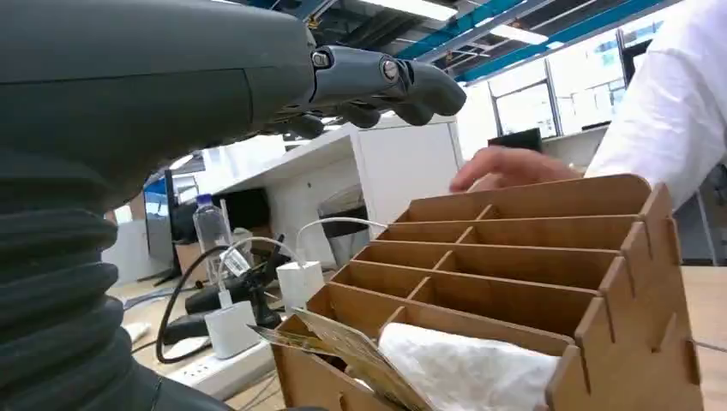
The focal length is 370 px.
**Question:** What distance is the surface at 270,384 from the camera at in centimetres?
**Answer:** 33.5 cm

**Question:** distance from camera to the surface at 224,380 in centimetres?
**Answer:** 32.6 cm

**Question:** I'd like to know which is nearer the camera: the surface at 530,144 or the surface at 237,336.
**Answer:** The surface at 237,336

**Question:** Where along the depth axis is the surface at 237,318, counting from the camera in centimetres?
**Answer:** 35.4 cm

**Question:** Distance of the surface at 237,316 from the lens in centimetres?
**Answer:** 35.5 cm

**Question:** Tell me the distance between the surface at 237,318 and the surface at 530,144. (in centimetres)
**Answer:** 254.7 cm

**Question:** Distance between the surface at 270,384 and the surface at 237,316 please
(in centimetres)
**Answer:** 7.1 cm

